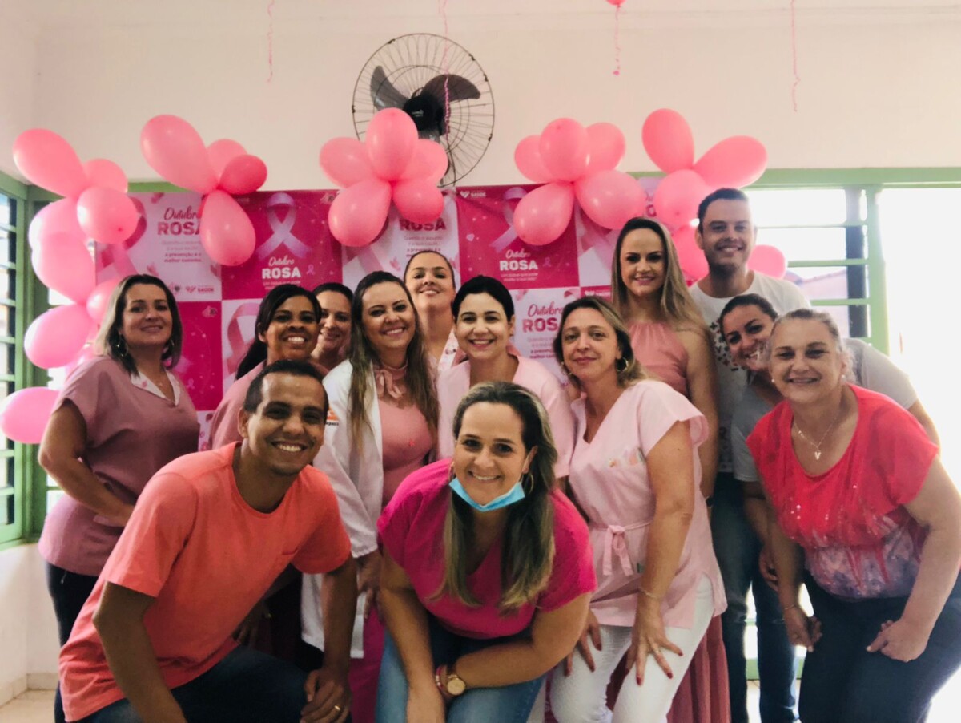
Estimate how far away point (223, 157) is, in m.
2.842
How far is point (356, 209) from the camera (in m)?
2.660
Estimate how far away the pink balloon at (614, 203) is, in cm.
267.0
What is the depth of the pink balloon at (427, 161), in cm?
277.7
